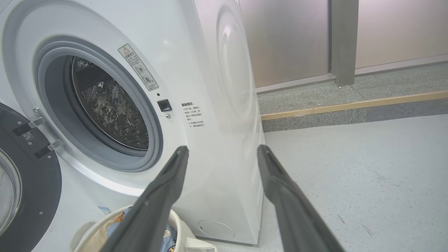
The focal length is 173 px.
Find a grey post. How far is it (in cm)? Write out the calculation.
Location: (343, 42)
Edges: (329, 42), (356, 42)
Apparent size = 356 - 329 = 27 px
Actual size ≈ 14.2 cm
Depth = focal length · actual size / apparent size = 173 · 14.2 / 27 = 91.0 cm
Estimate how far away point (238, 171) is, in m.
0.386
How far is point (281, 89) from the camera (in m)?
1.164
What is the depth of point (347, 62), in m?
0.936
